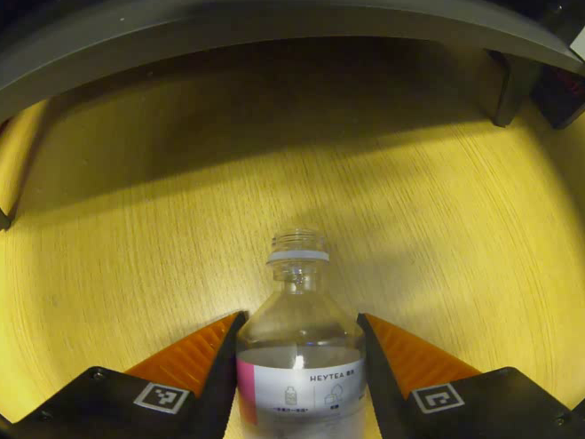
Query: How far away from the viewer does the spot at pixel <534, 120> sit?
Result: 228 millimeters
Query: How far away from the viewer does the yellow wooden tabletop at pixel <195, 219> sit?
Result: 166 millimeters
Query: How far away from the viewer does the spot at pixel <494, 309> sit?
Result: 158 millimeters
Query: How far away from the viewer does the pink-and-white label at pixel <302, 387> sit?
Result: 93 millimeters
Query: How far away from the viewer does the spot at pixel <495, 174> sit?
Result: 194 millimeters
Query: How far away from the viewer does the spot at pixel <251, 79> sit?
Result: 204 millimeters
